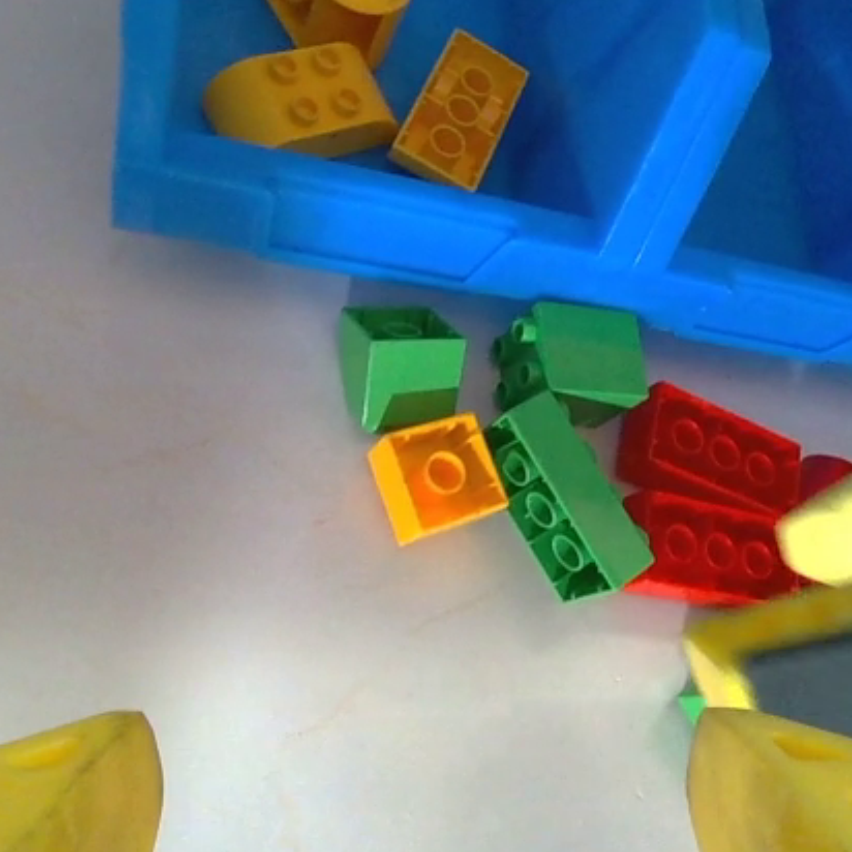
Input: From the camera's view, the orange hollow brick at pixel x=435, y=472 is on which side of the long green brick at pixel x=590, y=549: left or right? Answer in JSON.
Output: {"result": "left"}
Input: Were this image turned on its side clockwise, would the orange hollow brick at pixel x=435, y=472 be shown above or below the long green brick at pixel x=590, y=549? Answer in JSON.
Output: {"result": "above"}
